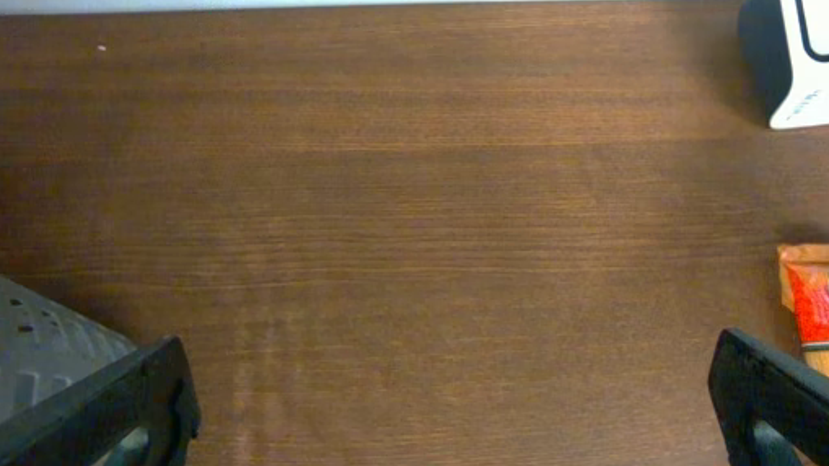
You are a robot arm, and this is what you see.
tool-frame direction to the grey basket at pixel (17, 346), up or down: down
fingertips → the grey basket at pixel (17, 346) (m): 0.22
